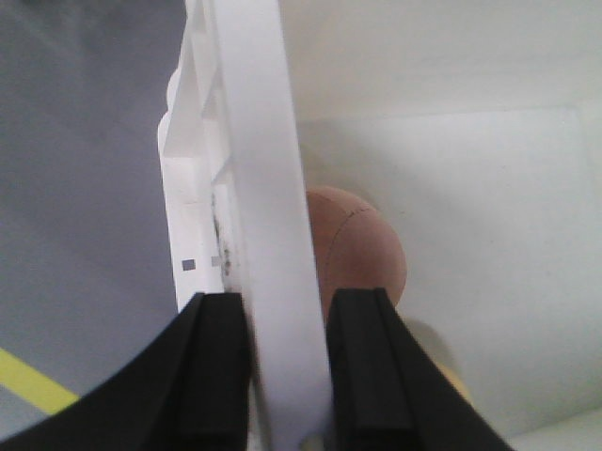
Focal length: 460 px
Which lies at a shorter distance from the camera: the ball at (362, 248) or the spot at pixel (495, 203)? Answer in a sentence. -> I'd say the ball at (362, 248).
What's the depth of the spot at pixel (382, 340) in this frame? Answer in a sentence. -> I'd estimate 0.087 meters.
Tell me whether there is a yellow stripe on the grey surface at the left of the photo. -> Yes, a yellow stripe crosses the grey surface at the lower left.
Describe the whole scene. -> Two black gripper fingers straddle the raised white edge of a container. Inside the container is a reddish-brown round object with a seam, and a yellowish rounded object is partly hidden behind the right finger. Outside the container, on the left, is a grey surface with a yellow stripe.
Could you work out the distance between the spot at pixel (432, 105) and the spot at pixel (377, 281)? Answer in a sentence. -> It's about 0.194 meters.
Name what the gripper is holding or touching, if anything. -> The rim of a white container
